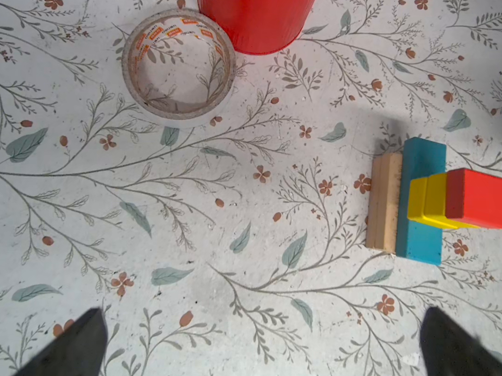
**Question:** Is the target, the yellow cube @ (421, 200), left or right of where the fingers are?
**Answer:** right

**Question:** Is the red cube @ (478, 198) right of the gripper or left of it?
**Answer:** right

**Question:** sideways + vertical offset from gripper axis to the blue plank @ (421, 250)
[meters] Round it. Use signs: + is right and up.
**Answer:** 0.12, -0.08

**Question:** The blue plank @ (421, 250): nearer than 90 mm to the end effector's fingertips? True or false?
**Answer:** False

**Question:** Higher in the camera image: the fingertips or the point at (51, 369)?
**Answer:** The fingertips

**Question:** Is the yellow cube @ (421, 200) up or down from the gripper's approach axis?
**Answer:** down

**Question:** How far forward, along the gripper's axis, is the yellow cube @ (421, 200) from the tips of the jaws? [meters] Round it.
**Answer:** 0.13

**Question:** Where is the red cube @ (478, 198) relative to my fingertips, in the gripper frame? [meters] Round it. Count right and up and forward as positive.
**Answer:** 0.13, -0.03, 0.10

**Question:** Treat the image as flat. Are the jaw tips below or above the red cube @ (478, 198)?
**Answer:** Below

